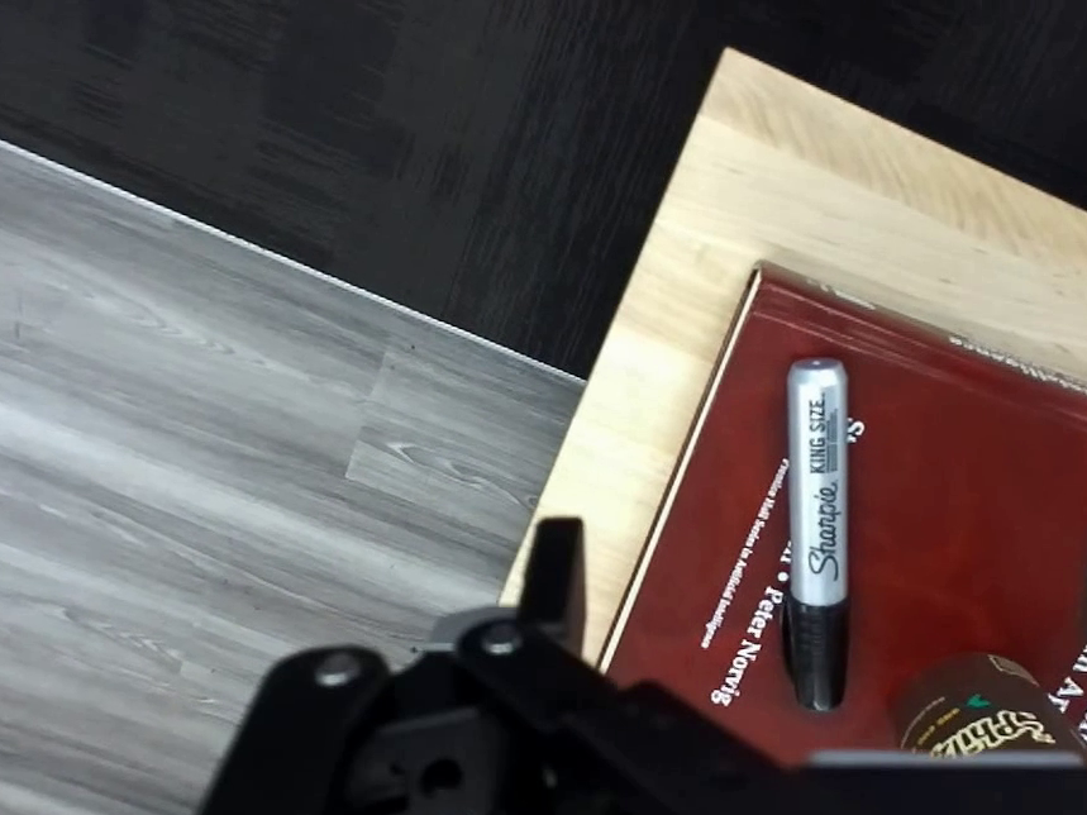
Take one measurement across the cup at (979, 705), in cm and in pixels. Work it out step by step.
True span ≈ 5.7 cm
Edges: (900, 705), (1056, 706)
Apparent span = √((1056 - 900)² + (706 - 705)²) = 156 px
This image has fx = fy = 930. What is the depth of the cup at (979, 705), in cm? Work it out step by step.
Distance from the camera = focal length · true span / apparent span = 930 · 5.7 / 156 = 34.0 cm
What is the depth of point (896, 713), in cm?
37.9
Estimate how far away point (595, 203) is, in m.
1.220
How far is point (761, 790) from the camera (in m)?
0.083
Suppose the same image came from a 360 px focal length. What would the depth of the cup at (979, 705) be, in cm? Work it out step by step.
Distance from the camera = focal length · true span / apparent span = 360 · 5.7 / 156 = 13.2 cm
